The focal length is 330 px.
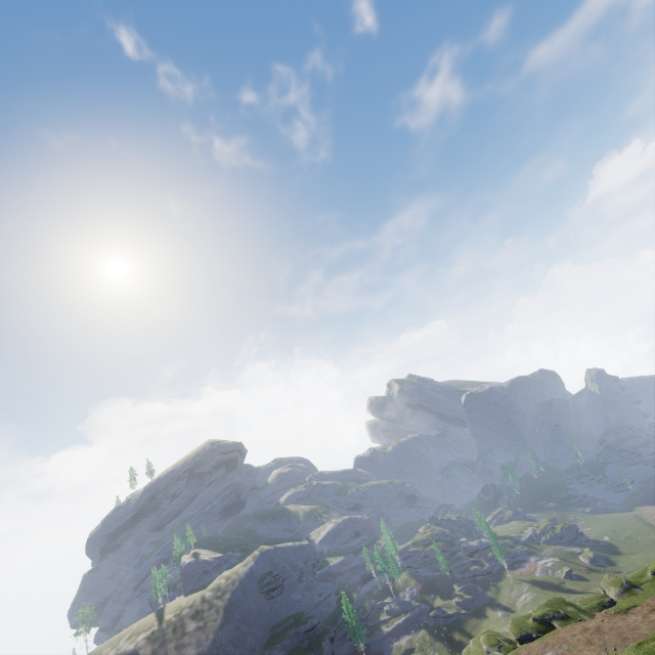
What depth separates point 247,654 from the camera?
251ft

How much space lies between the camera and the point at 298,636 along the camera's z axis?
79250 millimetres

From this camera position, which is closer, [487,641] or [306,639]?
[487,641]

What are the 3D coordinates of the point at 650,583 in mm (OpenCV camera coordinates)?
(45723, 36303, 46375)

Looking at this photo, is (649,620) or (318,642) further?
(318,642)

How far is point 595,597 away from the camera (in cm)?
4766

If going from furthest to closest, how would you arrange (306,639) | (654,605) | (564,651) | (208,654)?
(306,639)
(208,654)
(654,605)
(564,651)

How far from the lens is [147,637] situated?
255ft

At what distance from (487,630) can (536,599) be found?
153 feet

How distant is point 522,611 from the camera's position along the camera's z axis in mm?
76125

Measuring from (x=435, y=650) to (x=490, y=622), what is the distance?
14.6 m

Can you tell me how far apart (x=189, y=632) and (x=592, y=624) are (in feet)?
274

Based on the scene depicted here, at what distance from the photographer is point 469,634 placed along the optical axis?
77.9 meters

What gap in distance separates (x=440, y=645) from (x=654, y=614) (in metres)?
56.2

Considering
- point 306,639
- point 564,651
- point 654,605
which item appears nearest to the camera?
point 564,651

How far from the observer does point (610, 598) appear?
152ft

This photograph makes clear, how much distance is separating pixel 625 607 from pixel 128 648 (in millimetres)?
99594

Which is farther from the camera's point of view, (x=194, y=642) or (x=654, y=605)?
(x=194, y=642)

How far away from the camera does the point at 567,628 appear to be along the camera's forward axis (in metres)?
41.1

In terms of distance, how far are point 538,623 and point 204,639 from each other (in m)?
73.6

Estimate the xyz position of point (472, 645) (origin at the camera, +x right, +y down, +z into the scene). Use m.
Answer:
(19.98, 43.85, 45.19)

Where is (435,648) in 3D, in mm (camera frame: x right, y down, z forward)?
(25592, 76048, 77625)

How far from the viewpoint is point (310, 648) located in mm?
77062
